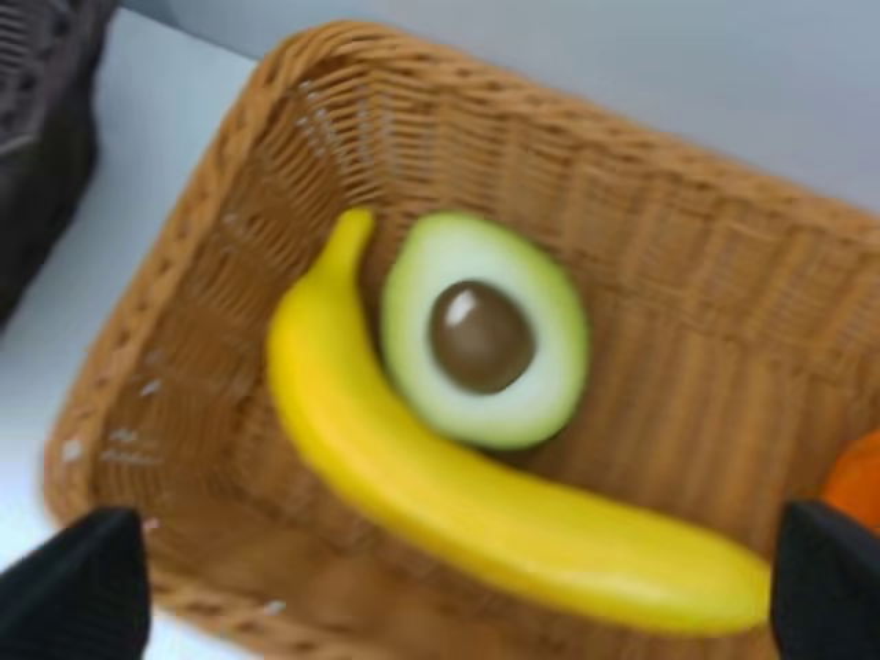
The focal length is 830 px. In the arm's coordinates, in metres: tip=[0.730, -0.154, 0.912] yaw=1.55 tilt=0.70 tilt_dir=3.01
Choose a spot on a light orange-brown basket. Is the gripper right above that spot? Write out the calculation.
Light orange-brown basket: at (729, 282)
Going straight down, the gripper lands at: (404, 574)
Gap right in the picture ≈ 0.121 m
Gap up in the picture ≈ 0.105 m
Picture right, in the arm's axes = (cos(yaw), sin(yaw)) = (cos(1.55), sin(1.55)) = (0.021, 1.000)
Picture up, in the arm's axes = (-sin(yaw), cos(yaw)) = (-1.000, 0.021)
Move = gap right × picture right + gap up × picture up = 0.121 × (0.021, 1.000) + 0.105 × (-1.000, 0.021) = (-0.102, 0.123) m
Target = tip + move = (0.730, -0.154) + (-0.102, 0.123) = (0.628, -0.031) m
Distance to move = √((-0.102)² + 0.123²) = 0.160 m
Lined up (within 0.02 m)? 0.160 ≥ 0.02, so no
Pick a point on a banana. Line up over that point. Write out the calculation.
Banana: at (567, 549)
Going straight down, the gripper lands at: (404, 574)
Gap right in the picture ≈ 0.048 m
Gap up in the picture ≈ 0.006 m
Picture right, in the arm's axes = (cos(yaw), sin(yaw)) = (cos(1.55), sin(1.55)) = (0.021, 1.000)
Picture up, in the arm's axes = (-sin(yaw), cos(yaw)) = (-1.000, 0.021)
Move = gap right × picture right + gap up × picture up = 0.048 × (0.021, 1.000) + 0.006 × (-1.000, 0.021) = (-0.005, 0.048) m
Target = tip + move = (0.730, -0.154) + (-0.005, 0.048) = (0.725, -0.106) m
Distance to move = √((-0.005)² + 0.048²) = 0.048 m
Lined up before the move (within 0.02 m)? 0.048 ≥ 0.02, so no
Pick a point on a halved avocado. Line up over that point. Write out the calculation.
Halved avocado: at (484, 316)
Going straight down, the gripper lands at: (404, 574)
Gap right in the picture ≈ 0.022 m
Gap up in the picture ≈ 0.078 m
Picture right, in the arm's axes = (cos(yaw), sin(yaw)) = (cos(1.55), sin(1.55)) = (0.021, 1.000)
Picture up, in the arm's axes = (-sin(yaw), cos(yaw)) = (-1.000, 0.021)
Move = gap right × picture right + gap up × picture up = 0.022 × (0.021, 1.000) + 0.078 × (-1.000, 0.021) = (-0.078, 0.024) m
Target = tip + move = (0.730, -0.154) + (-0.078, 0.024) = (0.652, -0.130) m
Distance to move = √((-0.078)² + 0.024²) = 0.082 m
Lined up before the move (within 0.02 m)? 0.082 ≥ 0.02, so no
